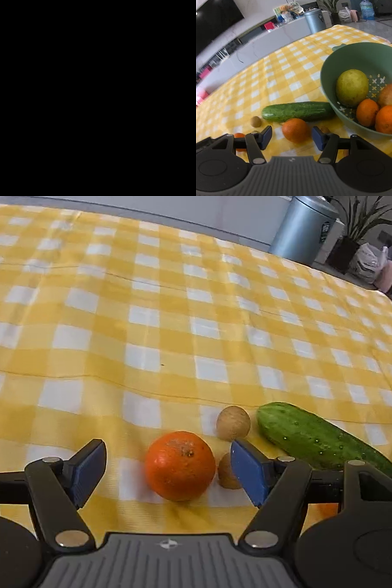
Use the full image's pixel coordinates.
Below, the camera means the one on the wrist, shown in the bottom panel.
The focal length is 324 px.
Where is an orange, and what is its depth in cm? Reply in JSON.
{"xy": [180, 466], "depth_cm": 18.0}
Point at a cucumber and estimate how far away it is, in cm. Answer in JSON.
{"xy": [322, 444], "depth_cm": 22.0}
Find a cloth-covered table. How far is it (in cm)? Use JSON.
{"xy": [37, 305], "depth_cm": 28.0}
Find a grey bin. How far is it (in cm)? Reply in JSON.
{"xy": [303, 227], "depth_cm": 137.9}
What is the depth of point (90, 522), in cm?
17.1
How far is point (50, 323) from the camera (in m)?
0.264
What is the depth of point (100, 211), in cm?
141.7
